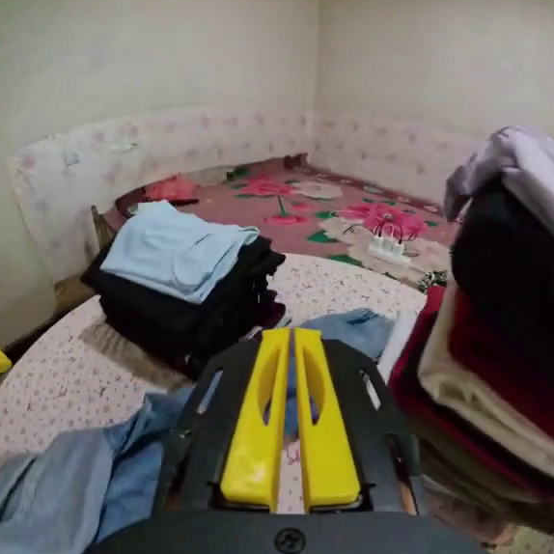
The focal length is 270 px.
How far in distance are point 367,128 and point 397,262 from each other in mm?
1743

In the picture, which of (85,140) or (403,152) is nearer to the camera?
(85,140)

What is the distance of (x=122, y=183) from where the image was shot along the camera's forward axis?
1.682 m

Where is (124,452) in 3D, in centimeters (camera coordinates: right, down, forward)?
(-24.7, 25.9, 32.8)

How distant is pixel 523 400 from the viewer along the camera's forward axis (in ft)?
0.450

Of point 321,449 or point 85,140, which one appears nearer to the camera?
point 321,449

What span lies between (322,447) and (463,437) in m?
0.221

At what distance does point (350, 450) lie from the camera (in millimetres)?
61

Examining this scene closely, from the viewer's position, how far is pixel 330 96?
7.678 ft

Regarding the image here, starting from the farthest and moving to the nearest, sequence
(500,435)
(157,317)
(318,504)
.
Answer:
(157,317)
(500,435)
(318,504)

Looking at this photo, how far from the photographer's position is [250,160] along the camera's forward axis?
2299mm

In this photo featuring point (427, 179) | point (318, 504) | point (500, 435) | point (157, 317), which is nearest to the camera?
point (318, 504)

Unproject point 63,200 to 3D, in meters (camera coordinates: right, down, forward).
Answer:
(-1.361, -0.561, 1.446)

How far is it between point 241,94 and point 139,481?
245.9 cm

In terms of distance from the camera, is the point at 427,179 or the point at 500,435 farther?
the point at 427,179

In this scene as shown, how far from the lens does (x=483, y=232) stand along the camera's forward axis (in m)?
0.130

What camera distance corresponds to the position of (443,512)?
23.2cm

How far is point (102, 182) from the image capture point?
1.593m

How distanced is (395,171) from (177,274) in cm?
225.7

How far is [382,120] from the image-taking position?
2.096 metres

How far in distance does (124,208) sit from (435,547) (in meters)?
2.065

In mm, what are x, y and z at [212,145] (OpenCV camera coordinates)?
(-497, -1042, 2024)

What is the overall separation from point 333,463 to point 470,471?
255 millimetres
